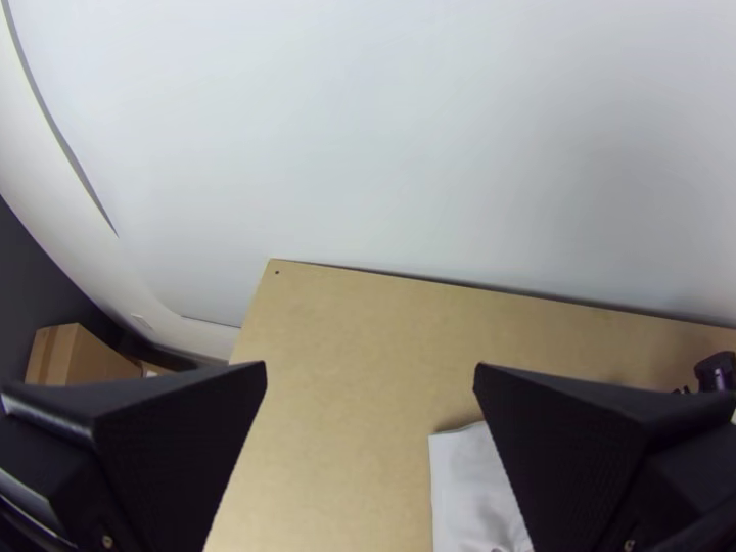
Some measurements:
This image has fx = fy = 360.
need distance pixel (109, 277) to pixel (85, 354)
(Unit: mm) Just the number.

255

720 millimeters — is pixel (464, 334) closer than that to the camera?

Yes.

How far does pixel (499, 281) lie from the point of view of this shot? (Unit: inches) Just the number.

22.2

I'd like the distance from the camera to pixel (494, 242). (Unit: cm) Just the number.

49.5

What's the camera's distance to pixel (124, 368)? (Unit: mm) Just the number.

980

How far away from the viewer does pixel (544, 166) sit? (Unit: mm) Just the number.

371

